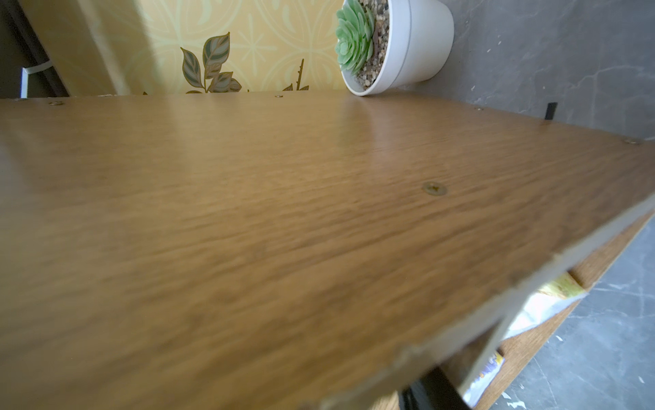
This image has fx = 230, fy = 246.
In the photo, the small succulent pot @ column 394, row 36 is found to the right of the gripper.
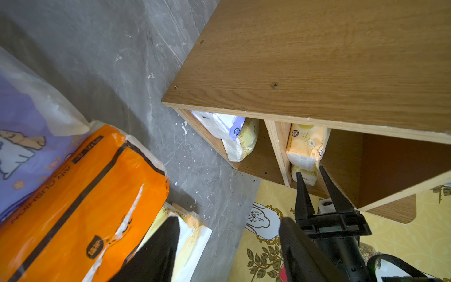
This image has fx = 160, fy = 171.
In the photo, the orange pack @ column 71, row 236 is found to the left of the gripper.
